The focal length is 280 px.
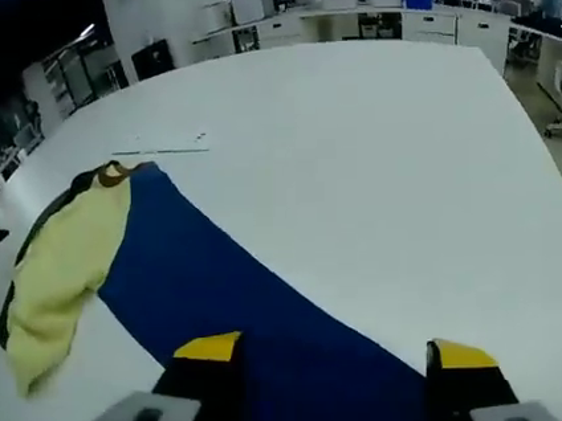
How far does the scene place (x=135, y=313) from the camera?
8.07 inches

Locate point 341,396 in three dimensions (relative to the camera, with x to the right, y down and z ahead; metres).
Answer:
(0.029, 0.103, 0.127)

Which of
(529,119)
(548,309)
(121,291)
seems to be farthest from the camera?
(529,119)

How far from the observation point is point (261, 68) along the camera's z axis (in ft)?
2.129

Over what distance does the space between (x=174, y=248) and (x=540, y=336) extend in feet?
0.987

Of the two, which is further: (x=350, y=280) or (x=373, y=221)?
(x=373, y=221)

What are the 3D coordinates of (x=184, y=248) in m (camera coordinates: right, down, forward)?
(-0.090, 0.034, 0.247)

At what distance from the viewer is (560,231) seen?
5.73 inches

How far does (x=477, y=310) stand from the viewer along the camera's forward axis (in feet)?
0.448

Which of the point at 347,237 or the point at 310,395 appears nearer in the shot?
the point at 310,395

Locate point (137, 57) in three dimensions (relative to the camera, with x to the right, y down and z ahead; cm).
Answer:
(-155.0, -152.5, 228.5)

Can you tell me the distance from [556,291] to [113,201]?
484mm

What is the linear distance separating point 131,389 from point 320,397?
0.143m

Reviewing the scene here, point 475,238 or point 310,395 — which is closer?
point 310,395

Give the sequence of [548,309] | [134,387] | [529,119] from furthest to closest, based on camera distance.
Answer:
[529,119]
[134,387]
[548,309]

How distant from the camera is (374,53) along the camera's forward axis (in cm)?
56.8

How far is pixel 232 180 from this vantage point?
0.306m

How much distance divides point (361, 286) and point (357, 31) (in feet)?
15.177

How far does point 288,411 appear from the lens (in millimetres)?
129

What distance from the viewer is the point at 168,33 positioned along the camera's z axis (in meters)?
2.208

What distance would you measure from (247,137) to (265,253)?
0.677 feet

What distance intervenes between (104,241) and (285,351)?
253 mm

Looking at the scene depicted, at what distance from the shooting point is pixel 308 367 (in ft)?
0.478
